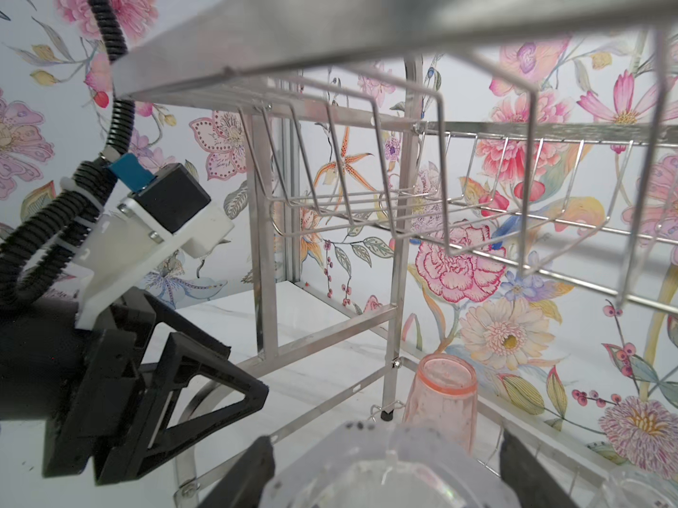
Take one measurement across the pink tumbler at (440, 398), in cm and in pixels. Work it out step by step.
Real size ≈ 5.9 cm
Edge pixels: (410, 390), (476, 408)
Size in pixels = √((476 − 410)² + (408 − 390)²) = 68 px
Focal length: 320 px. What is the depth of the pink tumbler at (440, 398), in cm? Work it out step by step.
Distance = focal length × real size / size in pixels = 320 × 5.9 / 68 = 27.8 cm
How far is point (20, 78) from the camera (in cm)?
44.5
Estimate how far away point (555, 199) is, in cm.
41.5
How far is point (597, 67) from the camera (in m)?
0.360
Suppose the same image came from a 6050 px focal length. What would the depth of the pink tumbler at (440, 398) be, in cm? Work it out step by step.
Distance = focal length × real size / size in pixels = 6050 × 5.9 / 68 = 524.9 cm
